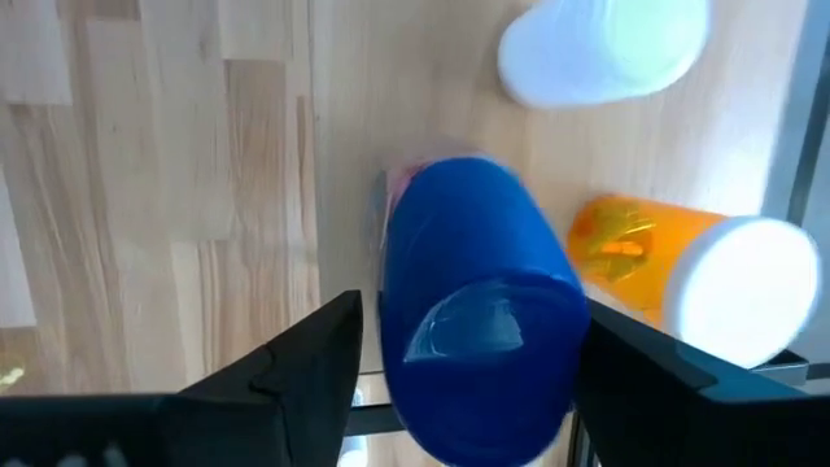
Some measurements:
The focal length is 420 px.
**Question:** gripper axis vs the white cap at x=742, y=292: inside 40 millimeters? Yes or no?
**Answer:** no

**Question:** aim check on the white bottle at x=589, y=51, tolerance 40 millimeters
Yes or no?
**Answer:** no

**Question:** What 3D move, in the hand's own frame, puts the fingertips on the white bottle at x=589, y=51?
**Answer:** right by 30 millimeters, up by 61 millimeters and forward by 16 millimeters

